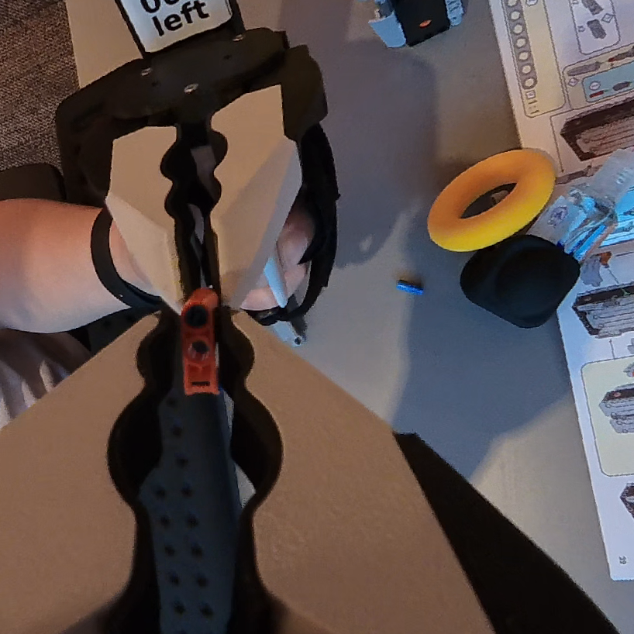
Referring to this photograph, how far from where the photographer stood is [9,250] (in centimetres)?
40.9

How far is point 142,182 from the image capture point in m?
0.19

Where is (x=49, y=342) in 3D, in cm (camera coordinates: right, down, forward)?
(-24.5, 2.5, 53.1)

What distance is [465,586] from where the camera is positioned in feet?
0.24

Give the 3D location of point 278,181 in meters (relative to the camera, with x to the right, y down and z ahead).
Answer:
(-0.013, -0.038, 0.184)

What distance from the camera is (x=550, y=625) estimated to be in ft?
0.23

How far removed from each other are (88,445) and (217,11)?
223mm

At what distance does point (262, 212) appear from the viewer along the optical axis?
175 millimetres

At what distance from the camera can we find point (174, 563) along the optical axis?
427mm

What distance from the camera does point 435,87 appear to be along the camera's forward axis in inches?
16.22

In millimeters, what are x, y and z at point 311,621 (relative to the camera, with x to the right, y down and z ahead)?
(-1, 34, 67)

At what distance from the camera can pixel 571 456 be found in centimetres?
38.6

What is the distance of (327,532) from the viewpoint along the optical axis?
0.08 metres
